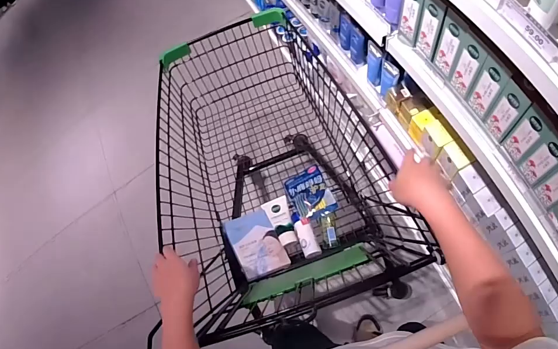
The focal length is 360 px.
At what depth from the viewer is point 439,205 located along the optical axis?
41.2 cm

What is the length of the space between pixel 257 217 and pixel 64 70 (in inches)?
83.20

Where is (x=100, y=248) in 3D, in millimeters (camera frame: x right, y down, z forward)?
(-853, 334, 1534)

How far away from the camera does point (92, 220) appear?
1.596 metres

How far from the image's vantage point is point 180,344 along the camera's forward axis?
0.434 m

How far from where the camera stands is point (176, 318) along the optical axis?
456 millimetres

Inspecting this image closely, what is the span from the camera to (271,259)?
93.3 cm

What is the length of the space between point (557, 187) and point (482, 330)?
313mm

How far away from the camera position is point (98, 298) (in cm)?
147.5

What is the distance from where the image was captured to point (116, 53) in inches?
82.45

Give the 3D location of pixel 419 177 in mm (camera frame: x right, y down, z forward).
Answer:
(184, 3, 449)

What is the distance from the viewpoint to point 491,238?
0.777 metres

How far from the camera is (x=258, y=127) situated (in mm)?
1112

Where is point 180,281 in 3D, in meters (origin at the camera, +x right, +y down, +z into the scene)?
(-0.149, 0.157, 0.507)
